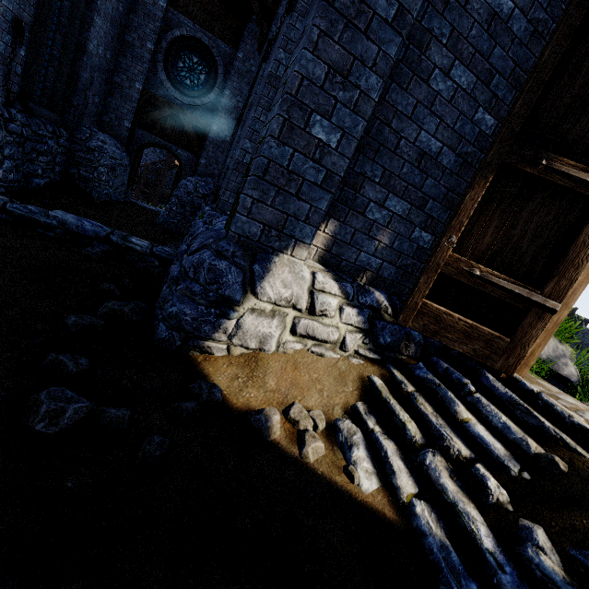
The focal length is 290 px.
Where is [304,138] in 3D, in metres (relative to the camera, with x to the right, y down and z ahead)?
(0.09, -1.45, 2.76)

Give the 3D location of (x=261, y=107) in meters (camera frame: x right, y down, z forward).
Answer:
(-0.57, -3.19, 5.05)

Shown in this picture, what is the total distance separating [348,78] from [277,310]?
2234 mm

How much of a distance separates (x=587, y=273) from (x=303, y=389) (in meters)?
3.37

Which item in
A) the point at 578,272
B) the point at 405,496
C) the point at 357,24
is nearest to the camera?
the point at 405,496

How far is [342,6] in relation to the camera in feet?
8.18

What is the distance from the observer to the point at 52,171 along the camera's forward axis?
8.47 m

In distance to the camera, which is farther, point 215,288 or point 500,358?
point 500,358

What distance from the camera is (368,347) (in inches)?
138

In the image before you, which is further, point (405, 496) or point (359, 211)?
point (359, 211)

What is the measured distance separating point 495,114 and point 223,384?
4.33m

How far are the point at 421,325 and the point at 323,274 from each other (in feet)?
4.03

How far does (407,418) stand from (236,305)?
1943 mm

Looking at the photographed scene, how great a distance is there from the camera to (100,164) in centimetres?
978

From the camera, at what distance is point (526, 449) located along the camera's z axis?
8.47ft

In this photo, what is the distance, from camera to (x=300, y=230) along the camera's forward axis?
9.99 ft

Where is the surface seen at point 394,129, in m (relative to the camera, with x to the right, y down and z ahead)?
(1.11, -1.82, 3.26)

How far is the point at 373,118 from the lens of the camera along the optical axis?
3155 mm

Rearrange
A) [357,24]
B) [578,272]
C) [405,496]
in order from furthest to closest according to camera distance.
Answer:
[578,272] > [357,24] > [405,496]

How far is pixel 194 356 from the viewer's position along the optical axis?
8.94ft

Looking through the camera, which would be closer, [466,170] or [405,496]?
[405,496]

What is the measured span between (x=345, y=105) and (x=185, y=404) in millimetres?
2917

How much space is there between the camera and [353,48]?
2.62 metres
